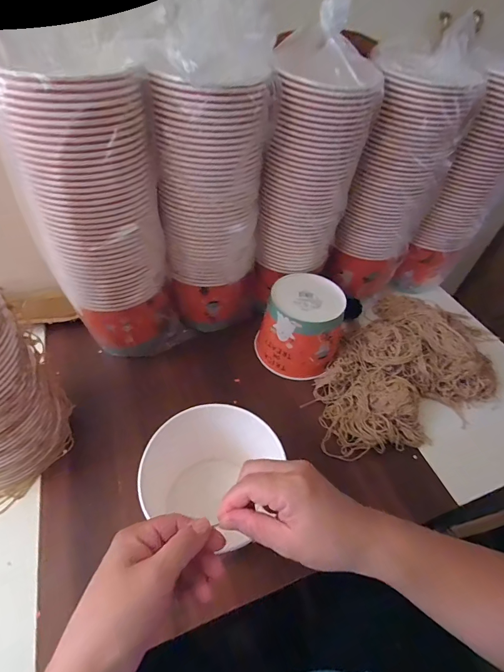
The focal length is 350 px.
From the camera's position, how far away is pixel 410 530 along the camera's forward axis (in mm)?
300

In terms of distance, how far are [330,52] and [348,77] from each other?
4.4 centimetres

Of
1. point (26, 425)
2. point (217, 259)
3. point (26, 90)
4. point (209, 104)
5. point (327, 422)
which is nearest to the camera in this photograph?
point (26, 90)

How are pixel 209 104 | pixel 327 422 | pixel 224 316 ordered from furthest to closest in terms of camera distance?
pixel 224 316
pixel 327 422
pixel 209 104

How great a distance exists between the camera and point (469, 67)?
0.492m

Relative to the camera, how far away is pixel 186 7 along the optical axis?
37.2 cm

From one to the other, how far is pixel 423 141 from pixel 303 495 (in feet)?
1.773

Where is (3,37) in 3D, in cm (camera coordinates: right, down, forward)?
(-25.5, -30.5, 35.8)

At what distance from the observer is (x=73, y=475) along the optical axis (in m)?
0.506

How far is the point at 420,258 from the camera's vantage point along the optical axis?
30.33 inches

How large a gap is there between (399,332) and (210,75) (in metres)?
0.494

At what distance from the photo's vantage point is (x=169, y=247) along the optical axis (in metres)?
0.562

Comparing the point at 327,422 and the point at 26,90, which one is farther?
the point at 327,422

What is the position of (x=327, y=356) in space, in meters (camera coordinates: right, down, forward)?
(0.138, 0.038, 0.634)

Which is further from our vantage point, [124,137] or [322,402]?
[322,402]

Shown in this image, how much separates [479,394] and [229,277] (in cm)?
50.0

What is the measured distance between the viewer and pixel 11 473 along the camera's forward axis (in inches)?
18.54

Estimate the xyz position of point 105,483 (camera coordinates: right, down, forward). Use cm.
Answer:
(-21.3, 21.4, 50.9)

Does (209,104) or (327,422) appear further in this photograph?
(327,422)

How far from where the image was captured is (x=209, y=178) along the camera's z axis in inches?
18.16

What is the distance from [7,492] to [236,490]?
1.275ft

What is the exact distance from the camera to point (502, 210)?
1.024 m

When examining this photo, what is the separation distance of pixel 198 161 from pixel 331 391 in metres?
0.421
